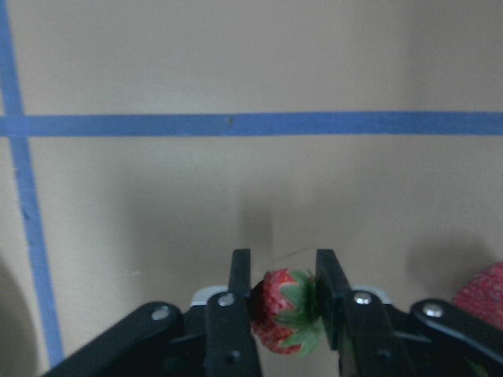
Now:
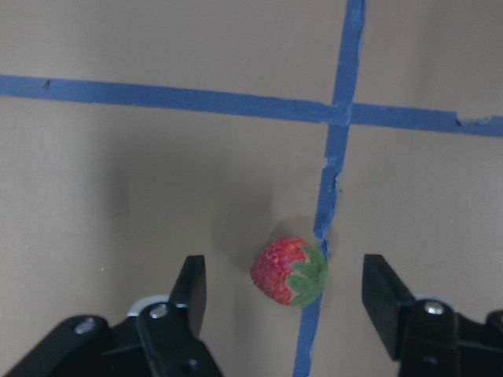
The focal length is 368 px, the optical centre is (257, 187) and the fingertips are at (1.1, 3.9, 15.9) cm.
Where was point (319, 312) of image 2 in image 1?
out of view
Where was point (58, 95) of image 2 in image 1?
[242, 130]
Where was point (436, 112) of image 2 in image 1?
out of view
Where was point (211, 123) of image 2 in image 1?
[407, 146]
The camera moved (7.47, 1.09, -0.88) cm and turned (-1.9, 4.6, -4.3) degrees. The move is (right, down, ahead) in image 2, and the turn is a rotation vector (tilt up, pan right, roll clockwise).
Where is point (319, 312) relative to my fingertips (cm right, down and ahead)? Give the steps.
Match in image 1: out of view, so can't triangulate
Depth ≈ 19.7 cm
Right of the camera = (x − centre x) × depth / focal length = (319 − 257) × 19.7 / 368 = 3.3 cm
Down from the camera = (y − centre y) × depth / focal length = (312 − 187) × 19.7 / 368 = 6.7 cm
From the fingertips = (right, down, depth) − fingertips = (3.3, 6.7, 19.7) − (1.1, 3.9, 15.9) = (2.2, 2.8, 3.8) cm
If I closed now, would that point be between the fingertips? no
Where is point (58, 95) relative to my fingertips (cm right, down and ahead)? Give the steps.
Match in image 1: (242, 130)
Lens distortion: small
Without the rotation = (242, 130) rotated by (1.9, -4.6, 4.3) degrees = (217, 115)
Shift in x = 217 − 58 = 159 px
Pixels from centre = 217 − 257 = -40 px
Depth = (focal length × move right − pixels from centre × move ahead) / shift = (368 × 7.47 − (-40) × (-0.88)) / 159 = (2748.96 − 35.2) / 159 = 2713.76 / 159 = 17.1 cm
Right of the camera = (x − centre x) × depth / focal length = (58 − 257) × 17.1 / 368 = -9.2 cm
Down from the camera = (y − centre y) × depth / focal length = (95 − 187) × 17.1 / 368 = -4.3 cm
From the fingertips = (right, down, depth) − fingertips = (-9.2, -4.3, 17.1) − (1.1, 3.9, 15.9) = (-10.3, -8.2, 1.2) cm
If I closed now, would that point be between the fingertips? no
